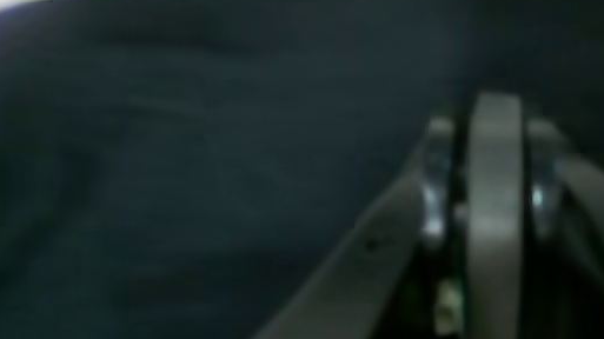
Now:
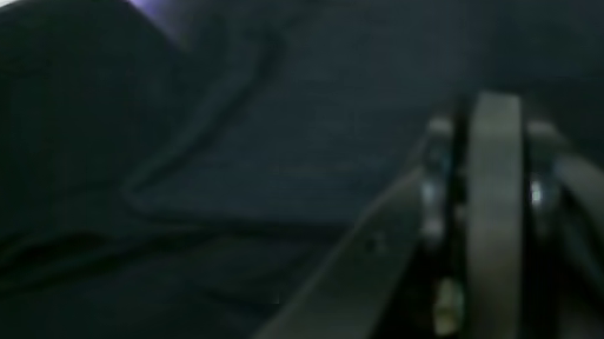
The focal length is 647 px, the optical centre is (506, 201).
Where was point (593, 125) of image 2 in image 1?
[303, 267]
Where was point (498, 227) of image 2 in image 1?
moved
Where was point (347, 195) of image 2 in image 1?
out of view
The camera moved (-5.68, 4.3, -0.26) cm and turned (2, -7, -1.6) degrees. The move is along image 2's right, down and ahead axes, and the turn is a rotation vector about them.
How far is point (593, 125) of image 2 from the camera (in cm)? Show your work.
In image 1: (303, 267)
Lens distortion: small
Corrected for the turn = (303, 267) rotated by (-2, 7, 1.6) degrees = (384, 283)
Shift in x = 384 - 593 = -209 px
Pixels from centre = 384 - 506 = -122 px
Depth = (focal length × move right - pixels from centre × move ahead) / shift = (647 × (-5.68) - (-122) × (-0.26)) / (-209) = (-3674.96 - 31.72) / (-209) = -3706.68 / (-209) = 17.7 cm
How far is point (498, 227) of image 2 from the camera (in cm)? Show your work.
In image 1: it moved, so can't triangulate
Estimated depth ≈ 9.7 cm
